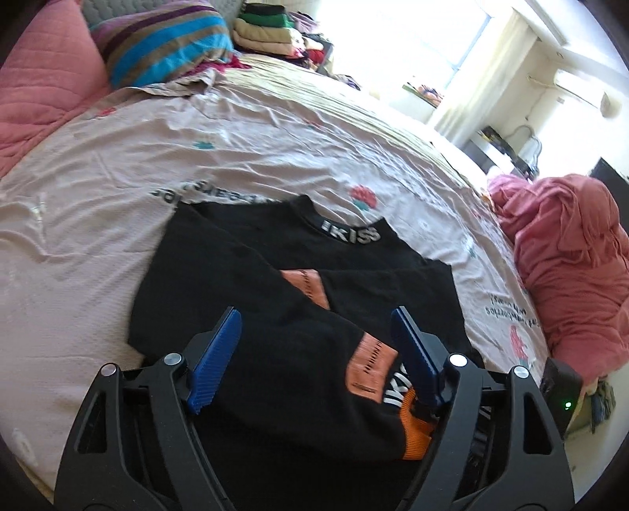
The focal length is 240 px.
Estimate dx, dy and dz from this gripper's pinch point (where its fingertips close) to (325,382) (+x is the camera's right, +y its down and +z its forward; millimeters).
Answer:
(9, 66, 36)

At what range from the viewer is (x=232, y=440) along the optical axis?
0.384ft

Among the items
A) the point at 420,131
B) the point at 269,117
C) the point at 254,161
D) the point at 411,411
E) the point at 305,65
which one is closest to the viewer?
the point at 411,411

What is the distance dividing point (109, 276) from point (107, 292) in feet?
0.058

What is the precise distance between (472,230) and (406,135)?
0.610 m

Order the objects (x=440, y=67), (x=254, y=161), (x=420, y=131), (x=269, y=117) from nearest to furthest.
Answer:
(x=254, y=161) → (x=269, y=117) → (x=420, y=131) → (x=440, y=67)

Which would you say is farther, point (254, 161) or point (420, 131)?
point (420, 131)

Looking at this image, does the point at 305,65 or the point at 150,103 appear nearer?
the point at 150,103

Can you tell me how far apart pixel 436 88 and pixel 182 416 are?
3261mm

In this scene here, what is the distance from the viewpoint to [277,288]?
0.216 metres

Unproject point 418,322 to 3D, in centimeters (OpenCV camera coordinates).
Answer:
(13.1, 9.1, 27.5)

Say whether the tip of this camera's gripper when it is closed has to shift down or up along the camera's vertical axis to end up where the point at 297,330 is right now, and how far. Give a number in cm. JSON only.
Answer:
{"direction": "down", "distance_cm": 2.9}

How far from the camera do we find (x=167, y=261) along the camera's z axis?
0.188 m

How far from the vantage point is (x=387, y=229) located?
35.6cm

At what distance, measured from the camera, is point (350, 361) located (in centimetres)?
18.9

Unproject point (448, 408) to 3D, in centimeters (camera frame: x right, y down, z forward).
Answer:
(3.8, 4.5, 5.0)

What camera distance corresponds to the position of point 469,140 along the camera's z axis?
242.8cm

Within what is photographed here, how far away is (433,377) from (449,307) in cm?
28.8

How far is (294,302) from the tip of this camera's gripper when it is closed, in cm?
8.3

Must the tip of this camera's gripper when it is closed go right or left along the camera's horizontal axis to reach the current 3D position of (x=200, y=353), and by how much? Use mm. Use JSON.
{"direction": "left", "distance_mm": 41}

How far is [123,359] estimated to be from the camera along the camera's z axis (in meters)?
0.129

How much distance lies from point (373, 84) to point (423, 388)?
291.2 centimetres

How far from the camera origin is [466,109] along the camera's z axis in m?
2.096

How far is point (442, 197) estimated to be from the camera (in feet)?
1.966

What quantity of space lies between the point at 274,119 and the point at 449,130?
278.5 cm

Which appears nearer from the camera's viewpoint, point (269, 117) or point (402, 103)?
point (269, 117)

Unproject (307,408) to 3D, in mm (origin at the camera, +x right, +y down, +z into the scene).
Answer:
(-5, 116, 150)
